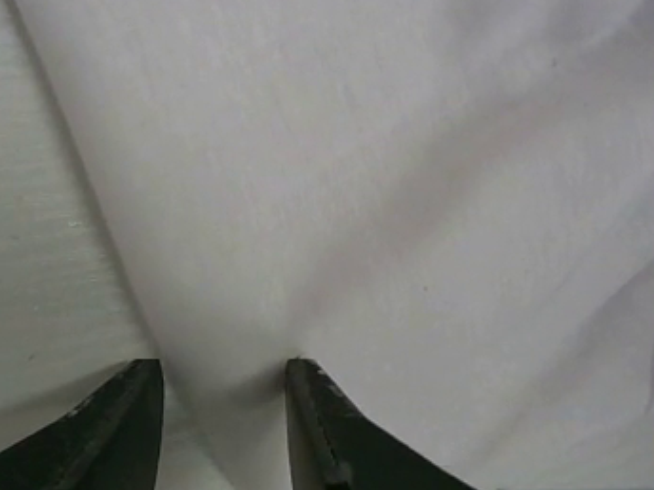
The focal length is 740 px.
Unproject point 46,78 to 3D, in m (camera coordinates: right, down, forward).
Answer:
(-0.052, -0.031, 0.135)

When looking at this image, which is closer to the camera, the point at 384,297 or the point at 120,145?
the point at 120,145

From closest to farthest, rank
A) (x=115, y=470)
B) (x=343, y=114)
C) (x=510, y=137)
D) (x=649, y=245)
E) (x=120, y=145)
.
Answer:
(x=115, y=470) < (x=120, y=145) < (x=343, y=114) < (x=510, y=137) < (x=649, y=245)

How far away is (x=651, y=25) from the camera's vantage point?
201 millimetres

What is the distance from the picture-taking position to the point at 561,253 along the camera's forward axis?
0.643 ft

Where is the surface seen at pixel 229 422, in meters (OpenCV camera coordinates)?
(-0.021, 0.039, 0.158)

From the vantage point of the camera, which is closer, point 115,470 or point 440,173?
point 115,470

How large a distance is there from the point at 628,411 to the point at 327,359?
0.319 ft

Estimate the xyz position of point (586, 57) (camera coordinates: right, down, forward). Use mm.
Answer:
(63, -46, 193)

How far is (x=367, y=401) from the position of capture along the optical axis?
0.17m

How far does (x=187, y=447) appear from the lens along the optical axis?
0.15 m

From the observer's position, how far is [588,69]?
0.635ft

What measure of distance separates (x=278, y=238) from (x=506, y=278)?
0.06 meters

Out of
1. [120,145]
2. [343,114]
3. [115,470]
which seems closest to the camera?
[115,470]

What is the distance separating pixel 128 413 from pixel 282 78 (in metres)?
0.08

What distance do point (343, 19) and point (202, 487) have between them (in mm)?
105

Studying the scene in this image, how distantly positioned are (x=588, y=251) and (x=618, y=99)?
0.04m

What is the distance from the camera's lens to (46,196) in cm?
13.7

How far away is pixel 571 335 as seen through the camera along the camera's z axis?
201 millimetres

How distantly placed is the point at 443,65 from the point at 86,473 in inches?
4.92

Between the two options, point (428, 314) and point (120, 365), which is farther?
point (428, 314)

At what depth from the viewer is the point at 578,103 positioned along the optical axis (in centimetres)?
19.3

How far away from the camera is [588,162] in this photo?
0.645 feet
